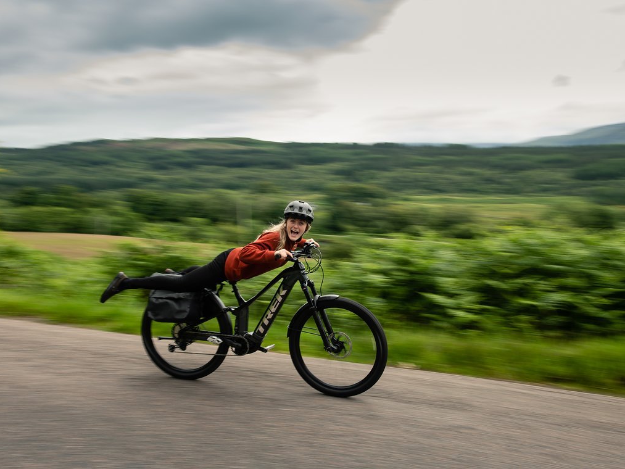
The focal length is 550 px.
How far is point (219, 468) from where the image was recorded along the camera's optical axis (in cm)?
306

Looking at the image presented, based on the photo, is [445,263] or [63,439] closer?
[63,439]

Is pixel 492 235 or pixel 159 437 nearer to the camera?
pixel 159 437

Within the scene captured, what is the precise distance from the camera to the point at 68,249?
16721 millimetres

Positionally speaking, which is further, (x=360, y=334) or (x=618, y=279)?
(x=618, y=279)

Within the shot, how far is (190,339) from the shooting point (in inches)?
192

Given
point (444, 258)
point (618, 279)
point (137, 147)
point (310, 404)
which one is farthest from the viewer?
point (137, 147)

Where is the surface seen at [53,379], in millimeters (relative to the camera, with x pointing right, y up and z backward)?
(-2136, -1195, -4574)

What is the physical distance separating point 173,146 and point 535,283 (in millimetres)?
52143

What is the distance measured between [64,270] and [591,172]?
1055 inches

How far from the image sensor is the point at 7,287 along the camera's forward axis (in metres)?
11.0

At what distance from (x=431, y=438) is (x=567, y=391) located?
197 cm

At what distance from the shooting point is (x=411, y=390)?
4.63 metres

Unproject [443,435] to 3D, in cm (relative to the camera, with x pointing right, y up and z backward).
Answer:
(87, -133, -367)

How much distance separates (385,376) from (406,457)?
180 cm

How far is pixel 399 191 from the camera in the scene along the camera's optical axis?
97.5ft

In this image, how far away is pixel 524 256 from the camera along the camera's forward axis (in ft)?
25.0

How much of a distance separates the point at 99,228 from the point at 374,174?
1840 centimetres

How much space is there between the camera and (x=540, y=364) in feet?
18.2

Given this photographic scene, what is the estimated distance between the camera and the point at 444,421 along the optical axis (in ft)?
12.9

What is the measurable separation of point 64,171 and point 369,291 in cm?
4221

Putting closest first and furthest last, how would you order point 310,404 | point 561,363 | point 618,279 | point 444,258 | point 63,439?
point 63,439 → point 310,404 → point 561,363 → point 618,279 → point 444,258

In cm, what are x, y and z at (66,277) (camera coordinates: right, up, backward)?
(-527, -92, -1185)
